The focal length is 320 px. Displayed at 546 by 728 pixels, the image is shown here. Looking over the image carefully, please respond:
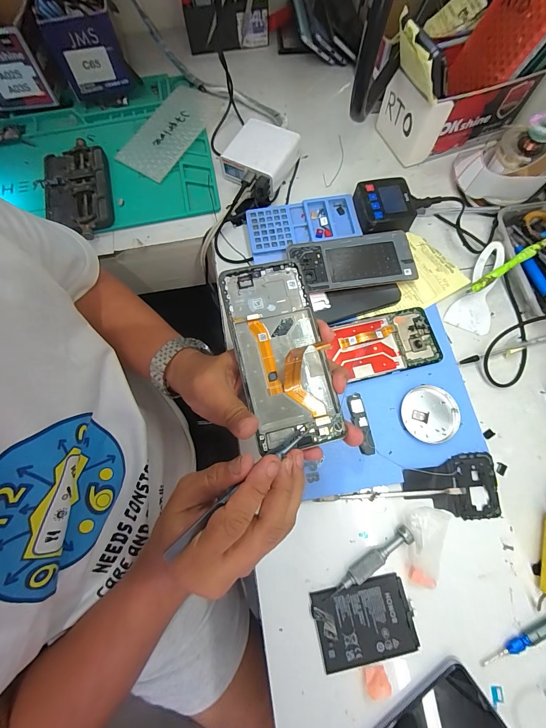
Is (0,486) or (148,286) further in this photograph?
(148,286)

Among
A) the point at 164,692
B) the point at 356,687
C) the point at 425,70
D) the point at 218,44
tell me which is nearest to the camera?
the point at 356,687

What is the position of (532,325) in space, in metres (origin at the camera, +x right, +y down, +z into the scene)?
(0.320, -0.047, 0.396)

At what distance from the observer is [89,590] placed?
12.64 inches

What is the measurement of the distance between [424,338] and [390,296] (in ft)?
0.22

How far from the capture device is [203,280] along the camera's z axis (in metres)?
0.55

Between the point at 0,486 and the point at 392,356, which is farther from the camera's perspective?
the point at 392,356

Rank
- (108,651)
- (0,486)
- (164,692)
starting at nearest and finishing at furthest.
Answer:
1. (0,486)
2. (108,651)
3. (164,692)

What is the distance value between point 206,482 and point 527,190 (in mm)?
544

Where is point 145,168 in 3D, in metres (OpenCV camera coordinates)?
(-0.196, -0.299, 0.490)

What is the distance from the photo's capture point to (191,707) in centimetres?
44.8

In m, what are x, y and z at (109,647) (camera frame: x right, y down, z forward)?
(-0.136, 0.237, 0.268)

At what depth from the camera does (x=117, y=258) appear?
467mm

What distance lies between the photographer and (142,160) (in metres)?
0.49

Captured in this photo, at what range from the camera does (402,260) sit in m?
0.41

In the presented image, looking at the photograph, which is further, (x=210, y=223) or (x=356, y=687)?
(x=210, y=223)

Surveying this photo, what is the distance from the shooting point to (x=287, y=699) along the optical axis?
0.30 metres

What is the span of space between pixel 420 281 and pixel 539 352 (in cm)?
16.9

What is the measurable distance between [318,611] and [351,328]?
0.996ft

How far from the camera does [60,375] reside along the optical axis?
26.3 centimetres

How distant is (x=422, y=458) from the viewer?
13.85 inches

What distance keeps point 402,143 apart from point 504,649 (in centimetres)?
61.7

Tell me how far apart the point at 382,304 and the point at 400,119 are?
11.26 inches
